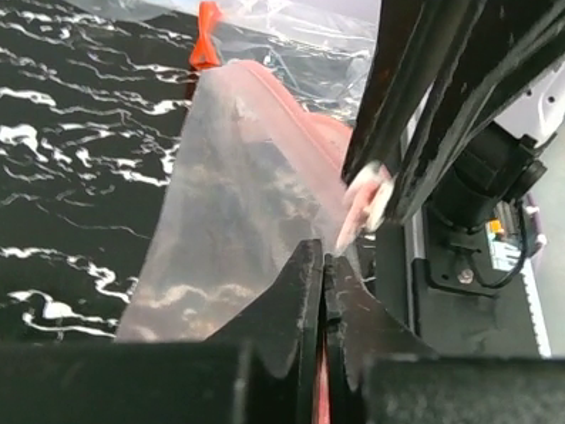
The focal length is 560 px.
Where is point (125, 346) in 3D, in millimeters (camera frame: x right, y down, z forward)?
(-9, 8, 35)

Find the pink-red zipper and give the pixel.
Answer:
(325, 404)

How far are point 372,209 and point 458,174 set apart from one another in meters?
0.42

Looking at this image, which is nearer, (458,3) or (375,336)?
(375,336)

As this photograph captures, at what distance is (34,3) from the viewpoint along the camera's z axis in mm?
652

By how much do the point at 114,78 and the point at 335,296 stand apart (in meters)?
0.56

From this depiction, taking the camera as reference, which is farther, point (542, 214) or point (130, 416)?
point (542, 214)

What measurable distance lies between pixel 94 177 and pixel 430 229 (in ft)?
1.07

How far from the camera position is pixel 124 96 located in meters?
0.59

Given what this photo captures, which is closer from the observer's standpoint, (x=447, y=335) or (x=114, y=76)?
(x=447, y=335)

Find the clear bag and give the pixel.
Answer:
(238,198)

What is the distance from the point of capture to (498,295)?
0.53m

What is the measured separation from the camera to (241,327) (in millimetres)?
90

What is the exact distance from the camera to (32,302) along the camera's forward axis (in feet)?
1.44

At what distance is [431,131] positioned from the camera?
0.397 feet

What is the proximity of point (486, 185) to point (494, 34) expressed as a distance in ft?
1.36

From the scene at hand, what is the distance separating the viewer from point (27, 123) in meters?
0.54

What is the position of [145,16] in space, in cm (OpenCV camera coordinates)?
(-16.4, -23.7, 67.7)

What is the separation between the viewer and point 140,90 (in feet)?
1.97
